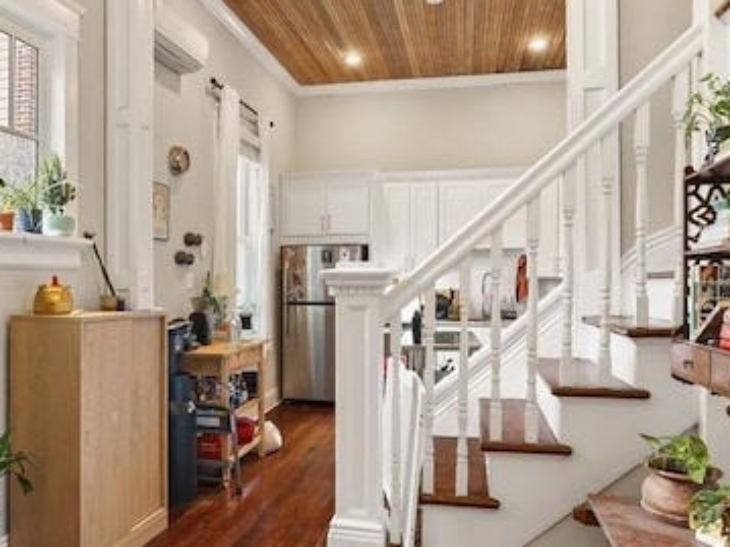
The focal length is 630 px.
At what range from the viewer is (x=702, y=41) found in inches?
89.8

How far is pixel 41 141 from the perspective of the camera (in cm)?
277

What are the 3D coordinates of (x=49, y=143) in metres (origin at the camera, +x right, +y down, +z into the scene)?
(-1.49, -0.62, 2.79)

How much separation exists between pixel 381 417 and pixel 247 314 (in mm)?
3385

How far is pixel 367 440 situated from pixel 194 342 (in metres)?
2.17

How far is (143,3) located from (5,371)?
6.64 feet

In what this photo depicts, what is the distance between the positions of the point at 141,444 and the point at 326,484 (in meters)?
1.31

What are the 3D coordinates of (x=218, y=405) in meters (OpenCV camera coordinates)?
(-0.88, 0.79, 3.62)

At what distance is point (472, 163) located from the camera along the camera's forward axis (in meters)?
6.43

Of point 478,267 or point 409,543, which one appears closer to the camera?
point 409,543

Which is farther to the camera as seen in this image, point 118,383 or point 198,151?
point 198,151

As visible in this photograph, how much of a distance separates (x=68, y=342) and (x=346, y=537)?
1.33 metres

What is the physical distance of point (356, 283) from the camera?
2070 millimetres

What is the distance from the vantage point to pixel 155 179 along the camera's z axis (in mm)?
3701

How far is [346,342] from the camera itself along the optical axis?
2.09 meters

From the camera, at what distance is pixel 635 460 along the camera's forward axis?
2113mm

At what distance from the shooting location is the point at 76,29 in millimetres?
2870

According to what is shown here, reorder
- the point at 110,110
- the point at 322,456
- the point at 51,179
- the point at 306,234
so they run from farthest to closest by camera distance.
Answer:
the point at 306,234 > the point at 322,456 > the point at 110,110 > the point at 51,179

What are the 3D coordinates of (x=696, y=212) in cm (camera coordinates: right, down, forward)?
(92, -17, 192)

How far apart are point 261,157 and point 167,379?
9.31 feet

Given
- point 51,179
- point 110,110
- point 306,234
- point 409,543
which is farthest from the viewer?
point 306,234

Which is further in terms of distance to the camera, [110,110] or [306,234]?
[306,234]

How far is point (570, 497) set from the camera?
2.09 meters
